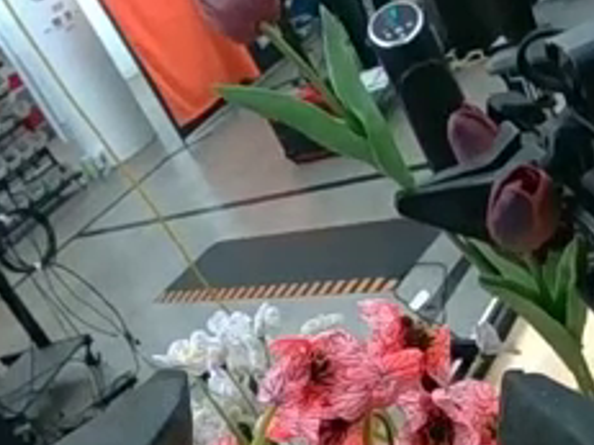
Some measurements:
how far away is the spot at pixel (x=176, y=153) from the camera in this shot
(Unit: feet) About 19.8ft
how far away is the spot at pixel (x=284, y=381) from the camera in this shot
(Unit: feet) About 0.7ft
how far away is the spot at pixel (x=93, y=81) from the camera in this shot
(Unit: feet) About 19.0ft
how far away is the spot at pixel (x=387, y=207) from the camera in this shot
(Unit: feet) About 11.6ft
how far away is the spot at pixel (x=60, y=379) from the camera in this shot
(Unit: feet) About 11.6ft
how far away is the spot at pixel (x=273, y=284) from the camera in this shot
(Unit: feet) About 11.2ft
